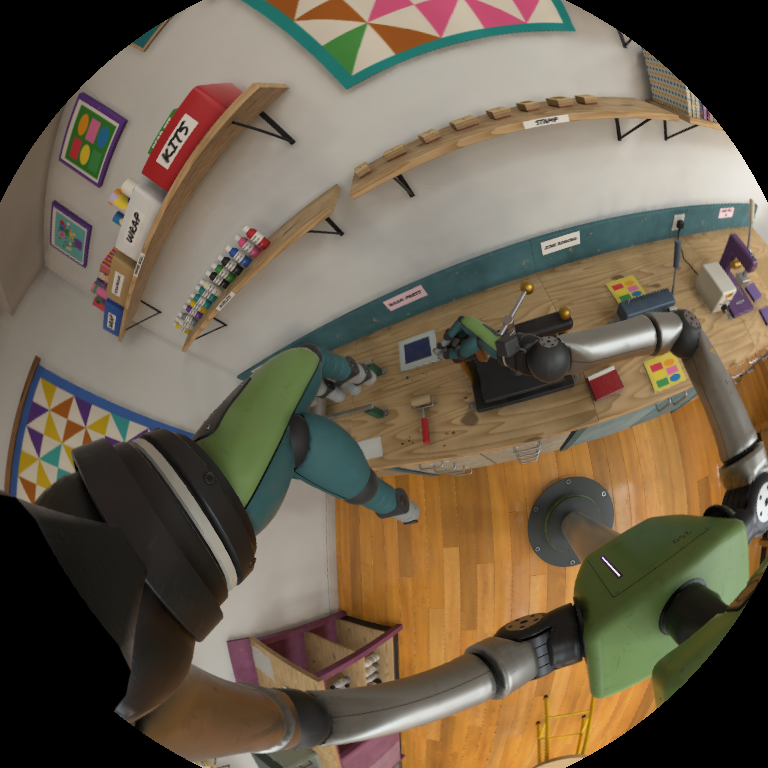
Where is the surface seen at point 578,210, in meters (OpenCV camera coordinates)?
(0.681, -0.607, 0.562)

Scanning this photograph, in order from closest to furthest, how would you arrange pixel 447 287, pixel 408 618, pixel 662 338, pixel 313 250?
pixel 662 338
pixel 313 250
pixel 447 287
pixel 408 618

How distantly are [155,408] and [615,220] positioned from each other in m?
2.231

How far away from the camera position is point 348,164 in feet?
1.691

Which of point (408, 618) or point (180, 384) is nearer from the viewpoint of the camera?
point (180, 384)

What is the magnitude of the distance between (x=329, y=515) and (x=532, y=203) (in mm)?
2285

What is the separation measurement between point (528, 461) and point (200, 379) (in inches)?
77.12

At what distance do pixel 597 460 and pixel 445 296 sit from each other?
1290mm

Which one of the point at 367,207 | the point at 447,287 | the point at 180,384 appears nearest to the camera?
the point at 367,207

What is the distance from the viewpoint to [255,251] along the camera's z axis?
646 millimetres

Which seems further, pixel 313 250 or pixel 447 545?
pixel 447 545

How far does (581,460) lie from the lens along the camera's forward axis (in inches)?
45.07

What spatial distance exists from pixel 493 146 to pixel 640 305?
634 mm

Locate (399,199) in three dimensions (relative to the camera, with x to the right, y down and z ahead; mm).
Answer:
(46, -552, 627)

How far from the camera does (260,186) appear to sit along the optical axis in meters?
0.534

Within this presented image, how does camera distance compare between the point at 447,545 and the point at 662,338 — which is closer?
the point at 662,338

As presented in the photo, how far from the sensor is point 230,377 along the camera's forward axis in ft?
4.843

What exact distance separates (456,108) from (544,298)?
685 millimetres

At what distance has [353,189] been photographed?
0.456m

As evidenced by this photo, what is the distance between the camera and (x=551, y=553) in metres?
0.997

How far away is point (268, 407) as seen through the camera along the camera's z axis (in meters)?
0.087

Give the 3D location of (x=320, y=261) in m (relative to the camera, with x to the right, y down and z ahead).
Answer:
(-0.228, -0.440, 0.829)

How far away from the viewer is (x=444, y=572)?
1.311m
